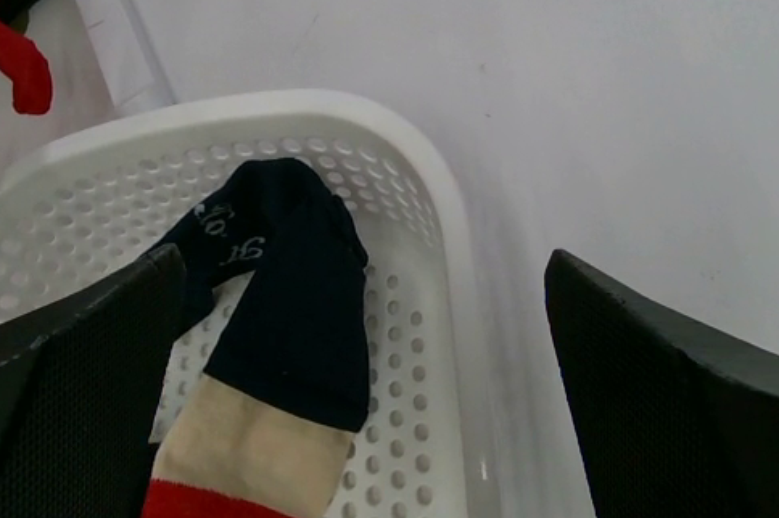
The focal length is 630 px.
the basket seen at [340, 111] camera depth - 23 cm
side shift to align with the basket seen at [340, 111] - left: 1 cm
